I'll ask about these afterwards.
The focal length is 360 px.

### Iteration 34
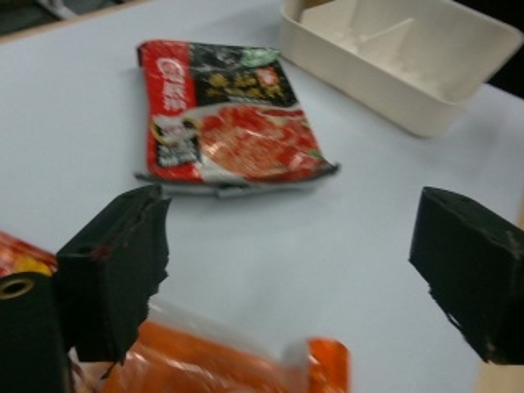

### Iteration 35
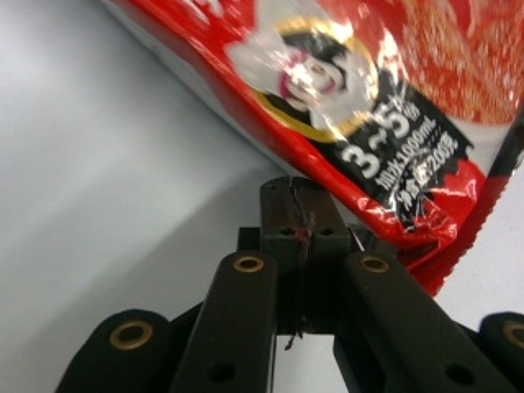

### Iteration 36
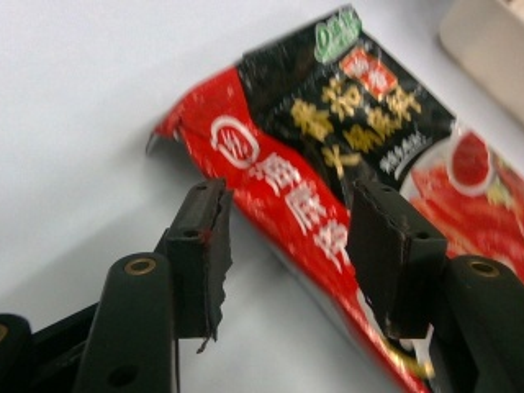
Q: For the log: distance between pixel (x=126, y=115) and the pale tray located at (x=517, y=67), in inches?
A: Just about 9.5 inches.
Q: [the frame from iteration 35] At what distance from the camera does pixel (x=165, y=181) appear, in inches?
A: Roughly 4.4 inches from the viewpoint.
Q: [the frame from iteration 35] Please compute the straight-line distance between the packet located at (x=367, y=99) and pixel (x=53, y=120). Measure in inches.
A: Roughly 3.6 inches.
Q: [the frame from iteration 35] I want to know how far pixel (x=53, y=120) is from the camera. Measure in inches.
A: That's 4.2 inches.
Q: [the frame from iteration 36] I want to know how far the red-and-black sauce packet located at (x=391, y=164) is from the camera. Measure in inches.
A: Its depth is about 6.9 inches.
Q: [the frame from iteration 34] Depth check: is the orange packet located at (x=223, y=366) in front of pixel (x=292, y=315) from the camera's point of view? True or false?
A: true
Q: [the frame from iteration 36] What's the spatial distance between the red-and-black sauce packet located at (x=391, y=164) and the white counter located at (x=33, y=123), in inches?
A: Approximately 6.8 inches.
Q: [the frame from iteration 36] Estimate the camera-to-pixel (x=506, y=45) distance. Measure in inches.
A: The camera is 8.9 inches from pixel (x=506, y=45).
